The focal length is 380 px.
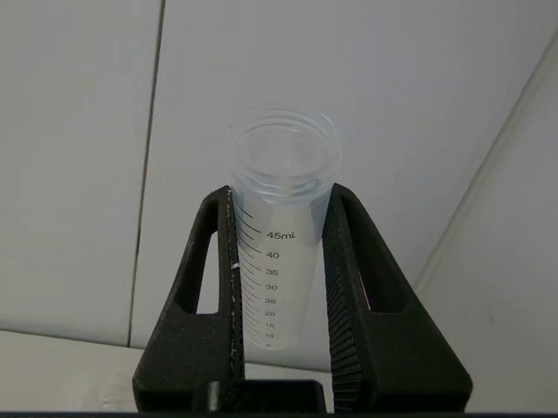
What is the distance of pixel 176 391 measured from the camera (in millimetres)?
84

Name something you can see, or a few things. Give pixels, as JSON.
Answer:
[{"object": "clear graduated test tube", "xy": [282, 261]}]

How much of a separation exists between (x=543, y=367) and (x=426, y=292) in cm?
19.1

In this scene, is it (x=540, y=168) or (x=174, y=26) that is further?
(x=540, y=168)

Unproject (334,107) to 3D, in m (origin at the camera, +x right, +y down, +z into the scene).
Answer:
(0.060, -0.112, 0.422)

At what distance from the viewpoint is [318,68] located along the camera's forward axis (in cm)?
40.0

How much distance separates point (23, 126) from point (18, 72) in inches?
2.25

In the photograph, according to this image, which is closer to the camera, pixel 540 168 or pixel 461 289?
pixel 540 168

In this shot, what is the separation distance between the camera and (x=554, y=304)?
0.374 meters

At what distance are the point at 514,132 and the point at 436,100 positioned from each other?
10.1 cm

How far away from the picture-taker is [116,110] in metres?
0.394

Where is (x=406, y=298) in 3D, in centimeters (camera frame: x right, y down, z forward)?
(3.6, 2.5, 11.0)

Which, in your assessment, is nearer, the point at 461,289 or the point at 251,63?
the point at 251,63

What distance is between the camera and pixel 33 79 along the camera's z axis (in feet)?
1.209

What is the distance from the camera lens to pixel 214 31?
370 mm

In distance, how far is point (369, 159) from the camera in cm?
45.9

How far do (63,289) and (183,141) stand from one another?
283 millimetres

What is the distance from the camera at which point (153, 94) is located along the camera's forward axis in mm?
392
